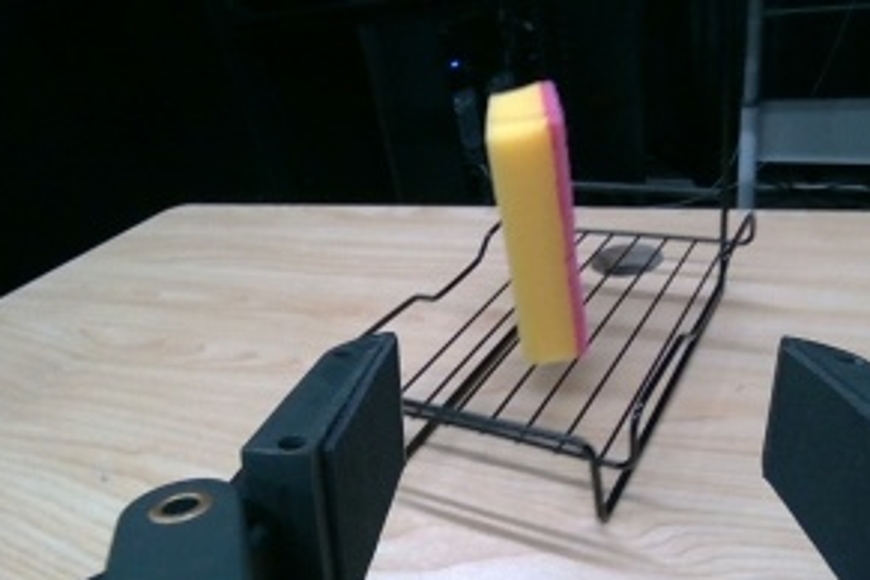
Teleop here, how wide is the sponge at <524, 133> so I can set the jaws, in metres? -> 0.028 metres
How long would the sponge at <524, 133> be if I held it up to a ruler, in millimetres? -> 121 millimetres
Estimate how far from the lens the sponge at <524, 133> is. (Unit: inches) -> 9.7 inches
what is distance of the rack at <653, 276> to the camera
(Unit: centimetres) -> 42.9 centimetres
